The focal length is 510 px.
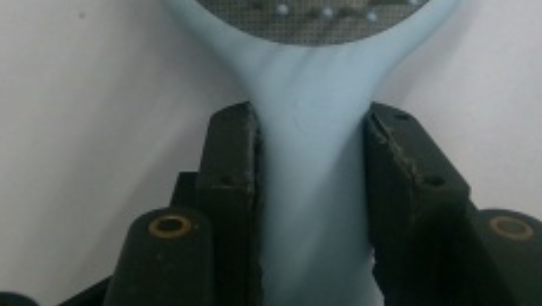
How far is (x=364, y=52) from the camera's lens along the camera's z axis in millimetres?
87

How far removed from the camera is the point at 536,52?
0.379 feet

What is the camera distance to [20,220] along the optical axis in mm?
122

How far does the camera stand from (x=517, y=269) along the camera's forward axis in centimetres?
6.2

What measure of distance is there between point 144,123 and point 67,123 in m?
0.02

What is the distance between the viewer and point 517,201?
0.12 m

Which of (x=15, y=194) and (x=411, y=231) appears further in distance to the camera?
(x=15, y=194)

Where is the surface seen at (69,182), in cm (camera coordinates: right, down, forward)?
(-4.8, 0.7, 12.1)

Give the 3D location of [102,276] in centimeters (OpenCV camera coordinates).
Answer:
(-3.9, 2.8, 12.0)

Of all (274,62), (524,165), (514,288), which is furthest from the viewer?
(524,165)

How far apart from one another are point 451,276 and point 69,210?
0.286 ft

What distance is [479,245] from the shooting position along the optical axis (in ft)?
0.22

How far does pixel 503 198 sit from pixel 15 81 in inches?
4.63

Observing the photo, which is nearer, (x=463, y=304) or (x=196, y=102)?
(x=463, y=304)

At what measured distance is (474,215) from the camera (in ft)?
0.24

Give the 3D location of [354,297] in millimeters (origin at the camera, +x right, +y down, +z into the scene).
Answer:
(14, 24, 89)

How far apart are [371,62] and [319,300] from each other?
41 millimetres

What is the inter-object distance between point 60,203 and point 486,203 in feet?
0.32

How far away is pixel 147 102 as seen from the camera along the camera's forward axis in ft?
0.40

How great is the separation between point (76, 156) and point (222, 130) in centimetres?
5.0

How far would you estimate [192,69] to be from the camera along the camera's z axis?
120 millimetres

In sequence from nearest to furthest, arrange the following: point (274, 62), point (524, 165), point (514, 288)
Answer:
point (514, 288), point (274, 62), point (524, 165)

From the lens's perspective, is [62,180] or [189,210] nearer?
[189,210]
